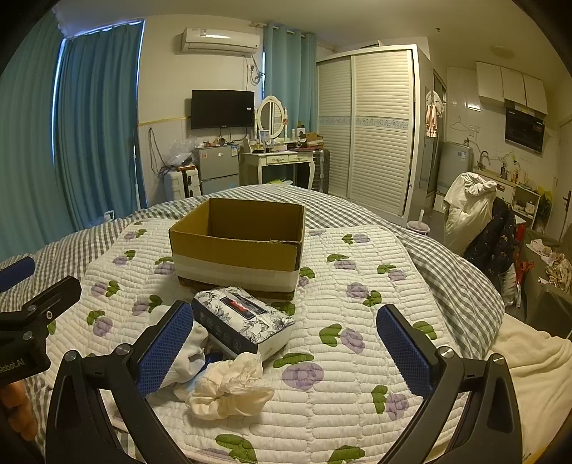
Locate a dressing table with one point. [282, 161]
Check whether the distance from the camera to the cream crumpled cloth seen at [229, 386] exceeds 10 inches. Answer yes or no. no
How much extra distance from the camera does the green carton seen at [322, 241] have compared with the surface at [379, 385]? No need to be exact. This image doesn't seem to have a green carton in it.
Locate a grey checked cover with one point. [447, 257]
